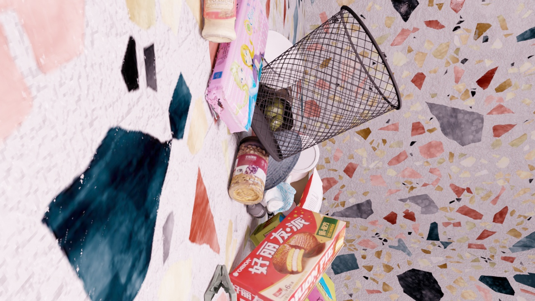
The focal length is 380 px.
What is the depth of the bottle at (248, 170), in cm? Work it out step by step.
Opposite edges: (255, 136), (244, 204)
Physical size ≈ 11.5 cm
Size in pixels = √((255 - 244)² + (204 - 136)²) = 69 px
Depth = focal length · physical size / size in pixels = 380 · 11.5 / 69 = 63.3 cm
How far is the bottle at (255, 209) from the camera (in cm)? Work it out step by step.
Opposite edges: (246, 210), (266, 210)
Physical size ≈ 4.2 cm
Size in pixels = 266 - 246 = 20 px
Depth = focal length · physical size / size in pixels = 380 · 4.2 / 20 = 79.8 cm
